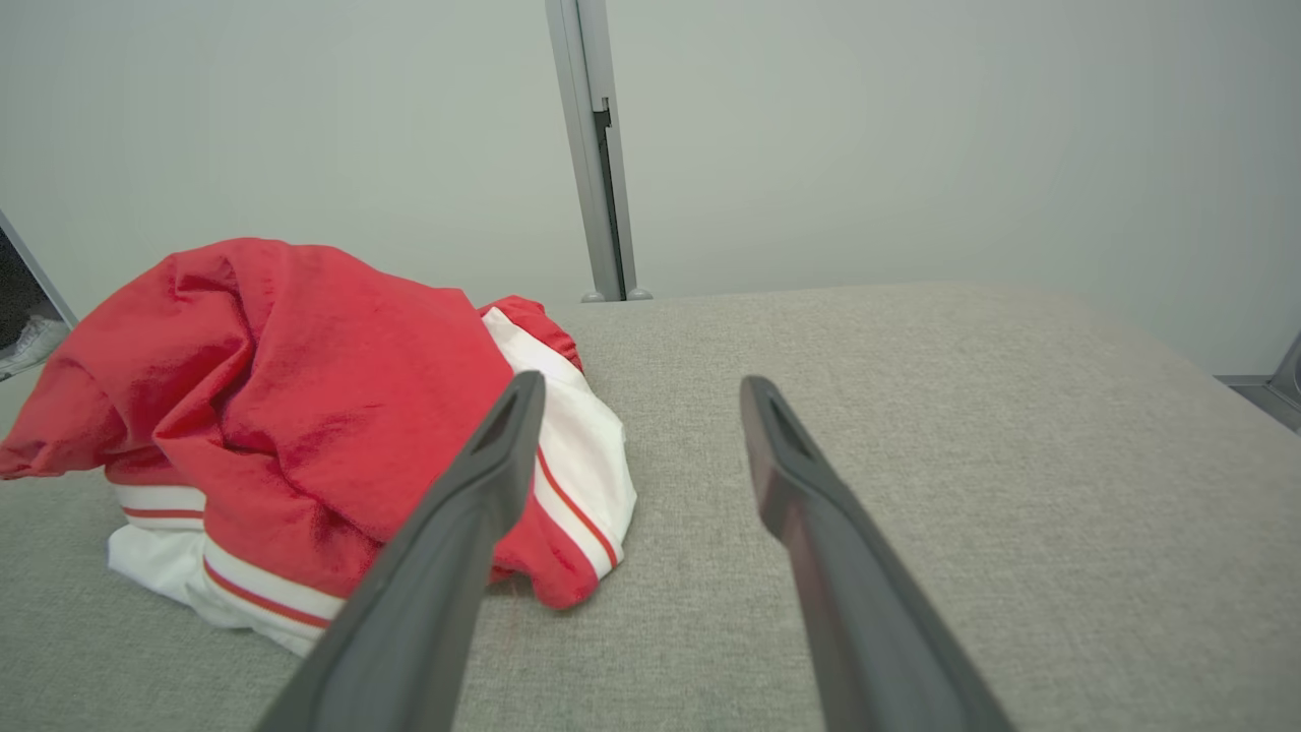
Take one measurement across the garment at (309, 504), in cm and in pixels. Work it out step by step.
Physical size ≈ 16.1 cm
Edge pixels: (274, 641), (372, 268)
Size in the image = √((372 − 274)² + (641 − 268)²) = 386 px
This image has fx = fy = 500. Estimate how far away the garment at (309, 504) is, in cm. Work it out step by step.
Distance from the camera = focal length × physical size / size in the image = 500 × 16.1 / 386 = 20.9 cm
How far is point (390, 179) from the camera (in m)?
0.672
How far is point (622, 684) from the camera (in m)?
0.168
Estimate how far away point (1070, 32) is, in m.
0.512
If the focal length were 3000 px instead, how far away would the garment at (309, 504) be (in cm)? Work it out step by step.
Distance from the camera = focal length × physical size / size in the image = 3000 × 16.1 / 386 = 125.1 cm
